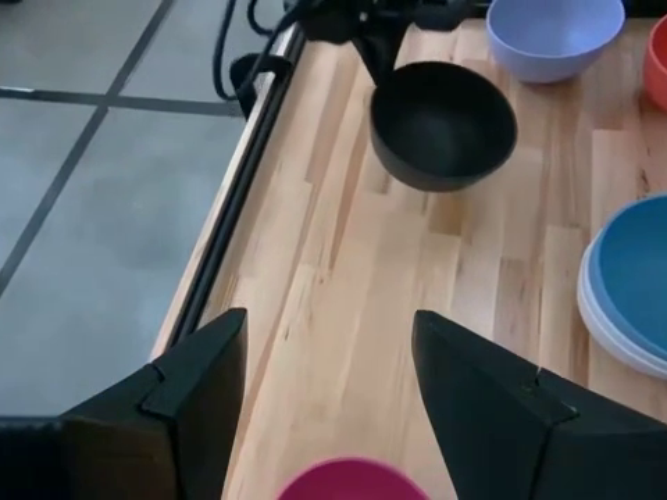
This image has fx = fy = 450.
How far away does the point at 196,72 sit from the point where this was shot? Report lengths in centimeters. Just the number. 216.1
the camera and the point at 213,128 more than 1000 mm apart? Yes
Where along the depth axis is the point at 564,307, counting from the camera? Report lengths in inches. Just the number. 18.4
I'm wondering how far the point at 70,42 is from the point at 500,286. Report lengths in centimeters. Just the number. 284.8
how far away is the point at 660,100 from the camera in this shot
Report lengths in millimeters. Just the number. 535
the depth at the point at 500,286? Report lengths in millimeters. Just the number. 486
